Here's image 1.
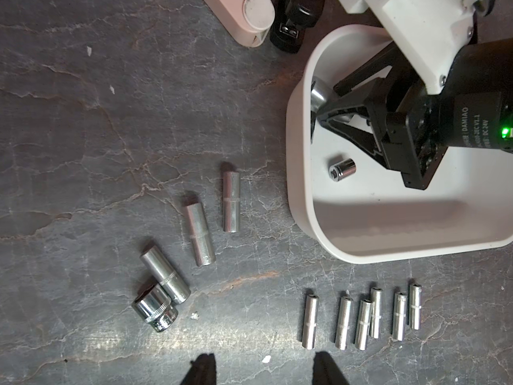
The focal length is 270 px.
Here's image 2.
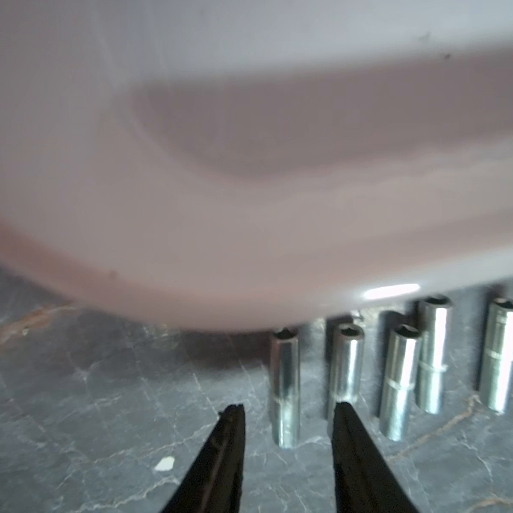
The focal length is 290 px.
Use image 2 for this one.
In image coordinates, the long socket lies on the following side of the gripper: right.
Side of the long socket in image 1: right.
